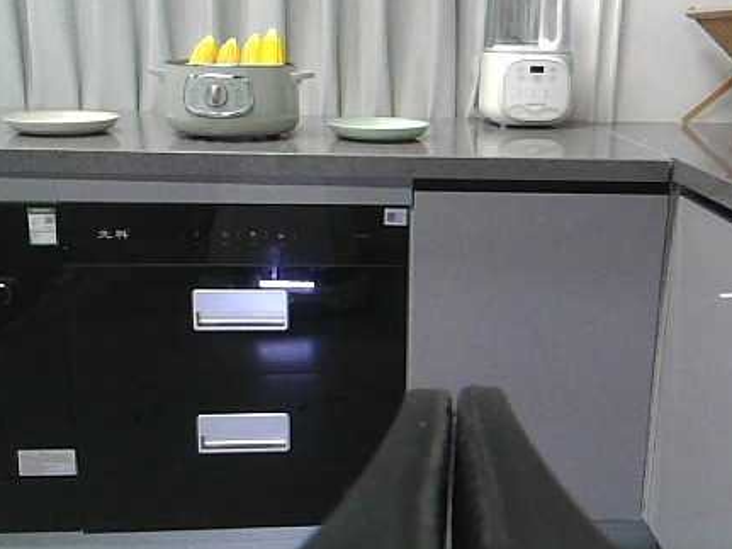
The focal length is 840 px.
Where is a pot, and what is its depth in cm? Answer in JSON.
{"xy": [225, 101], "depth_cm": 149.3}
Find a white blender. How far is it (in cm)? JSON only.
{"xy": [527, 79], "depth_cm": 186.4}
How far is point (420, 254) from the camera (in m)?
1.503
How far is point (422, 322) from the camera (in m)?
1.535
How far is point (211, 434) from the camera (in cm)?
155.2
